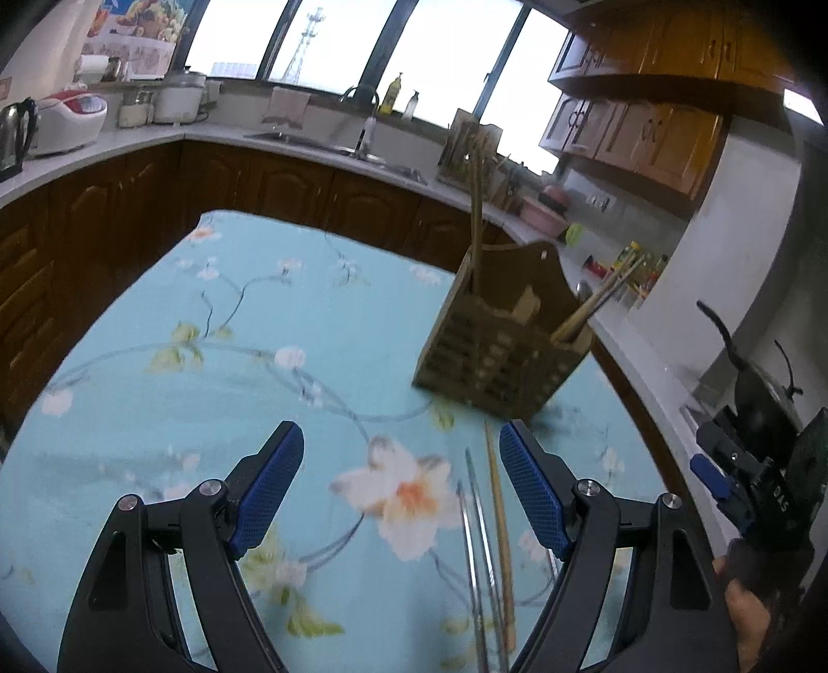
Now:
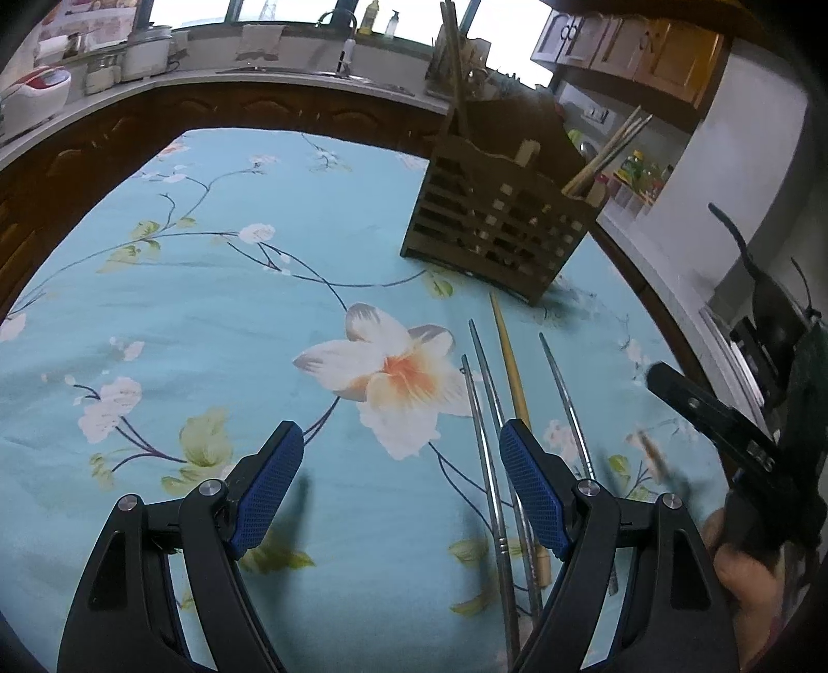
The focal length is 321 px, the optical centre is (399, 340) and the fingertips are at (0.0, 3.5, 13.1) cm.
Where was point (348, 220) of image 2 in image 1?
[368, 347]
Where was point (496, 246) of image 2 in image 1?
[493, 384]
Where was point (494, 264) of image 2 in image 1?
[490, 398]
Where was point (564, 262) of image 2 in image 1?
[550, 395]
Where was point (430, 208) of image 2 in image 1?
[441, 353]
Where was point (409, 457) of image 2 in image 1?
[413, 561]
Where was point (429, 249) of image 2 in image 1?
[437, 384]
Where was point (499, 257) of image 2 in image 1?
[495, 392]
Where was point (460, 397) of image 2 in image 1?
[454, 514]
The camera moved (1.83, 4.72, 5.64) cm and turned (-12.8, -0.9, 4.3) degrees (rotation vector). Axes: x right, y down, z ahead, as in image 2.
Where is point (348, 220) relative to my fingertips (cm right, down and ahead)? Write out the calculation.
In image 1: (368, 347)
Lens distortion: too large to triangulate
Depth by eye ≈ 29.2 cm
Right of the camera ≈ -5.0 cm
Down from the camera ≈ -11.6 cm
Offset = (right, down, depth) - fingertips = (-5.0, -11.6, 29.2) - (0.0, 3.5, 13.1) = (-5.0, -15.1, 16.1) cm
Would closing now pinch that exact spot? no
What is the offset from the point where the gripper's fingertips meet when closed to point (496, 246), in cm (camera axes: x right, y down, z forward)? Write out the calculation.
In image 1: (493, 384)
Lens distortion: too large to triangulate
Depth by eye ≈ 25.9 cm
Right of the camera ≈ 8.4 cm
Down from the camera ≈ -8.1 cm
Offset = (right, down, depth) - fingertips = (8.4, -8.1, 25.9) - (0.0, 3.5, 13.1) = (8.4, -11.6, 12.8) cm
Would closing now pinch that exact spot? no
